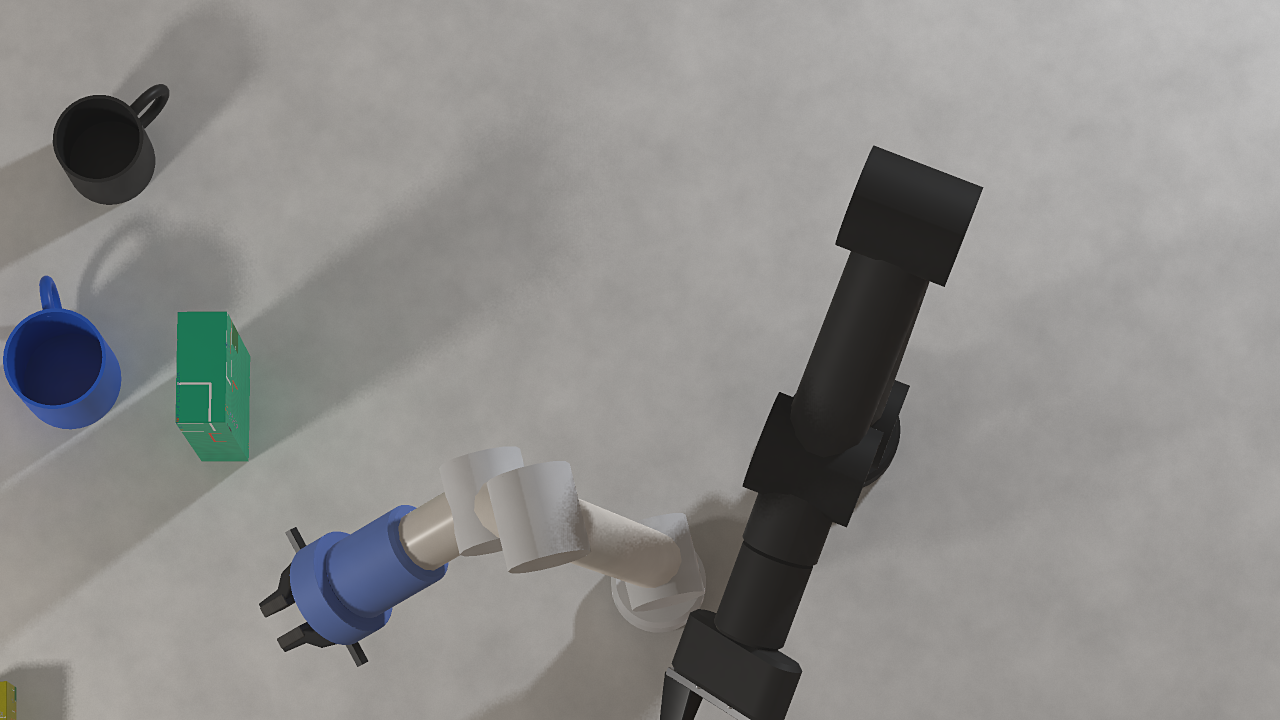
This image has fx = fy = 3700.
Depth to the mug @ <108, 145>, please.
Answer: 3.11 m
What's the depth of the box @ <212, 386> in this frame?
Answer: 2.89 m
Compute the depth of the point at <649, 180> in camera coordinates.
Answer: 3.11 m
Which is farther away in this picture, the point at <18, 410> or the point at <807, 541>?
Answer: The point at <18, 410>
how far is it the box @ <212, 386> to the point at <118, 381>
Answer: 0.19 m
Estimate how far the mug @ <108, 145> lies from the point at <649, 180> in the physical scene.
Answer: 0.46 m
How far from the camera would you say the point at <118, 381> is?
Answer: 3.06 m
